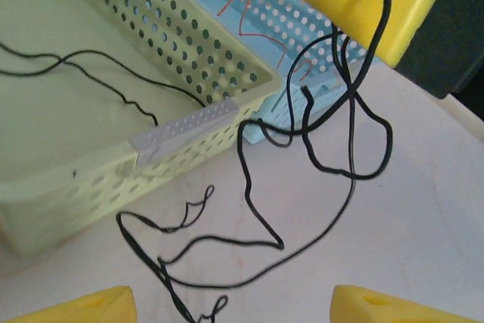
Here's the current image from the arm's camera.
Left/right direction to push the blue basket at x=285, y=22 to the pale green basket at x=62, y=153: left.
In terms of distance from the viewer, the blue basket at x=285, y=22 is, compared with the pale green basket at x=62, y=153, farther.
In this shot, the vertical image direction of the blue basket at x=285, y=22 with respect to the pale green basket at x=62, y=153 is up.
